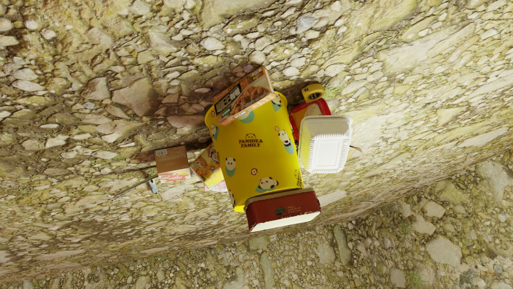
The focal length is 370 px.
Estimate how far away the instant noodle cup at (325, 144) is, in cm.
97.1
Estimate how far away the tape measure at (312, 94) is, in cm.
95.3
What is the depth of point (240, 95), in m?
0.831
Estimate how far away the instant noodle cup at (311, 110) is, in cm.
105.3
